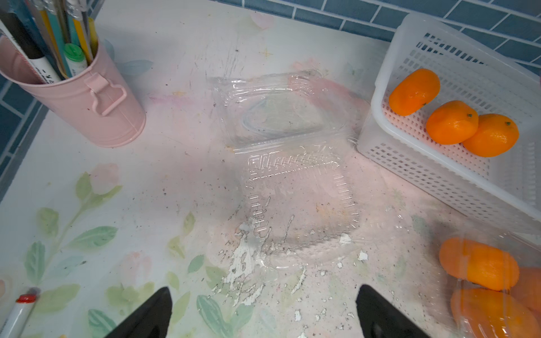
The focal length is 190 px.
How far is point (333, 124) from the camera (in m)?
0.366
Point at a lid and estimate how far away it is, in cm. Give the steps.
Pixel: (275, 107)
Edge pixels: (220, 117), (328, 92)
Span in pixels = √((328 − 220)² + (117 − 92)²) = 111 px
Real span ≈ 22.5 cm
Distance = focal length × real span ÷ span in pixels = 190 × 22.5 ÷ 111 = 38.5 cm
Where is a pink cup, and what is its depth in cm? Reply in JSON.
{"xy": [93, 100], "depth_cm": 22.0}
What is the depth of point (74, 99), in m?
0.211
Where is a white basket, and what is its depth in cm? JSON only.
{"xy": [481, 79], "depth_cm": 34.8}
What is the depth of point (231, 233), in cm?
27.9
